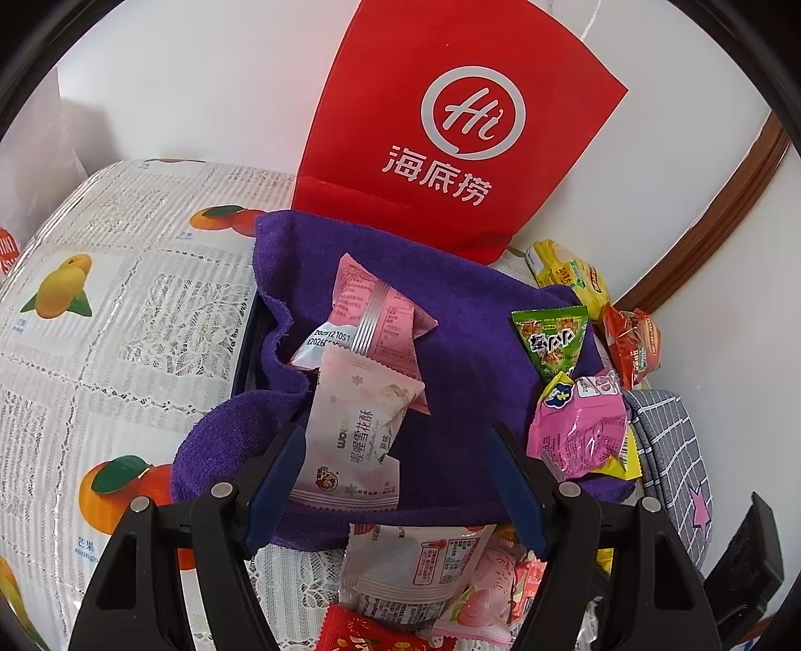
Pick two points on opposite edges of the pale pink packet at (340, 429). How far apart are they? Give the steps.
True span ~ 3.9 cm
Edge pixels: (308, 422), (393, 441)
Span in the image = sqrt((393 - 308)**2 + (441 - 422)**2) = 87 px
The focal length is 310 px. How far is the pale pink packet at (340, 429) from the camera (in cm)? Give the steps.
Distance = focal length * true span / span in the image = 310 * 3.9 / 87 = 13.9 cm
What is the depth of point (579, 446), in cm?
19.5
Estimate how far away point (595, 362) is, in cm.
27.7
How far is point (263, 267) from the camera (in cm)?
16.8
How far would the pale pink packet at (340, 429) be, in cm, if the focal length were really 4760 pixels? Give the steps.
Distance = focal length * true span / span in the image = 4760 * 3.9 / 87 = 213.4 cm
